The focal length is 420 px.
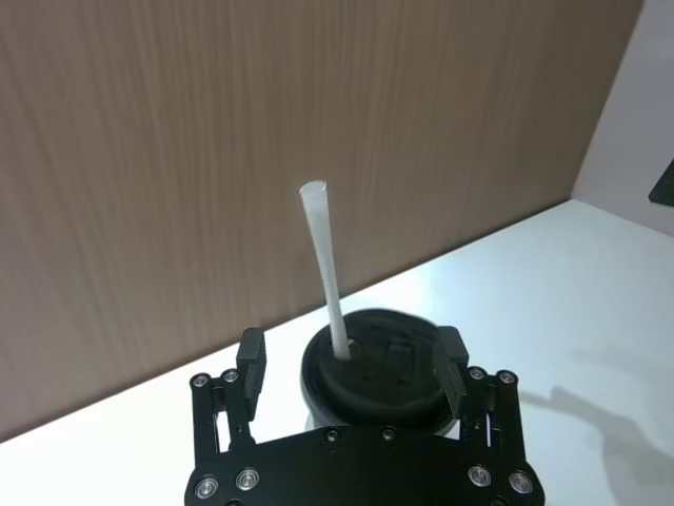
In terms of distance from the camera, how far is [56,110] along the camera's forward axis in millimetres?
208

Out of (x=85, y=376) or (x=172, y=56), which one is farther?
(x=85, y=376)

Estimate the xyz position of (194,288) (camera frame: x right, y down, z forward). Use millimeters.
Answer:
(-108, 25, 315)

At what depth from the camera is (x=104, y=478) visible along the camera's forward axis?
0.259 meters

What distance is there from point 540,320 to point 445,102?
0.238 metres

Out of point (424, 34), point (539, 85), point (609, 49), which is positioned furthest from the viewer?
point (609, 49)

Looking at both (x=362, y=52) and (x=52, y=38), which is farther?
(x=362, y=52)

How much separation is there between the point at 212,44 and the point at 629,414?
0.406 metres

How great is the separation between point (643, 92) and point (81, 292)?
0.694m

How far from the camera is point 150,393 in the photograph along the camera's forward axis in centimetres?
31.8

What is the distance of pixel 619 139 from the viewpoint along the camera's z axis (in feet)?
1.964

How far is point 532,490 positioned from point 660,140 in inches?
24.98

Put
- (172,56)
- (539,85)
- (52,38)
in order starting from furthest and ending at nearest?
(539,85) → (172,56) → (52,38)

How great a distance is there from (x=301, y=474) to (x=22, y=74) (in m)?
0.216

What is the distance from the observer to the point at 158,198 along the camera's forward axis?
0.863 feet

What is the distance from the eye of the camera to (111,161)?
0.773 feet

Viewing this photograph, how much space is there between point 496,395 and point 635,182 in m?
0.611

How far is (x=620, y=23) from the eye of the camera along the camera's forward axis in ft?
1.688

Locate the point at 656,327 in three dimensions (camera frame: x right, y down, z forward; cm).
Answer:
(33.6, 7.6, 42.9)

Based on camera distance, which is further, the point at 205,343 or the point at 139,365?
the point at 205,343

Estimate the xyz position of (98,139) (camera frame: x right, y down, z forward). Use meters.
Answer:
(-0.131, -0.063, 0.226)

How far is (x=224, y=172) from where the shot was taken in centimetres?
28.3

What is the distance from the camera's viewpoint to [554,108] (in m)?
0.516
